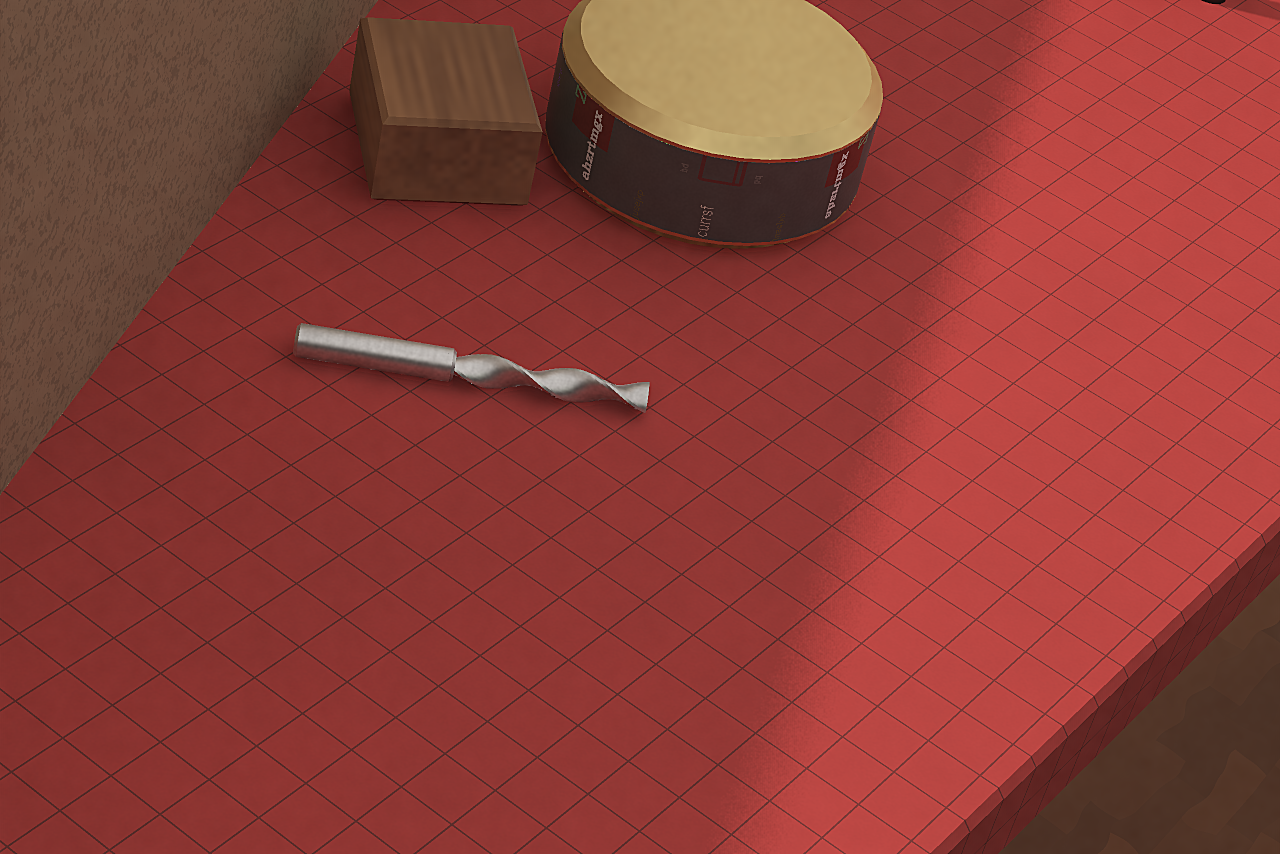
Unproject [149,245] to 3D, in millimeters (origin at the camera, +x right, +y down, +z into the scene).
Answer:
(-113, -42, 667)

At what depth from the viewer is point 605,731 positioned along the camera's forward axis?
0.601m

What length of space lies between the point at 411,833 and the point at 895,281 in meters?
0.238

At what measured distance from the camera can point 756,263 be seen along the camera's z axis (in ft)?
2.423

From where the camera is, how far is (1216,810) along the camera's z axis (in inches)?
64.28

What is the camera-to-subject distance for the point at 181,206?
681mm

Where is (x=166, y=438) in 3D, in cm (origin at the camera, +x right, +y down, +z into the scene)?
(-10.6, 0.3, 64.5)

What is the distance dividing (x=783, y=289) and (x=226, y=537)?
0.577 ft

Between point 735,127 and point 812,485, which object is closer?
point 812,485

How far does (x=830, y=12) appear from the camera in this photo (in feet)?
2.760

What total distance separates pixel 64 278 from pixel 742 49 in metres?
0.212

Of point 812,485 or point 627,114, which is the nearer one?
point 812,485

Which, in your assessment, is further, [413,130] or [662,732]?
[413,130]

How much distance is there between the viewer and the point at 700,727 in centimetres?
60.7

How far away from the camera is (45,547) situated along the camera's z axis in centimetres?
61.1

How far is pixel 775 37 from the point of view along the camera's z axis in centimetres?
75.7

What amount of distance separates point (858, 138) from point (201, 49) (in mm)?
175
